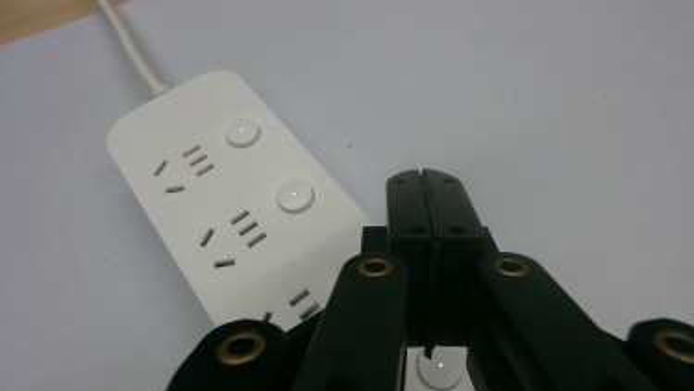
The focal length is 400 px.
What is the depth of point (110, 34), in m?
0.257
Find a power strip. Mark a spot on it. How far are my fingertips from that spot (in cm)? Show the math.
Where the fingertips would meet: pixel (410, 205), depth ~ 10.8 cm
Power strip: pixel (217, 189), depth ~ 16.3 cm
Forward = object depth - fingertip depth = 16.3 - 10.8 = 5.5 cm
Right of the fingertips ~ -7.6 cm
Down from the fingertips ~ -0.9 cm
Distance = sqrt(forward**2 + right**2 + down**2) = sqrt(5.5**2 + (-7.6)**2 + (-0.9)**2) = 9.4 cm
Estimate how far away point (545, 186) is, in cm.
19.9
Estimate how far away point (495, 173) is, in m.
0.203
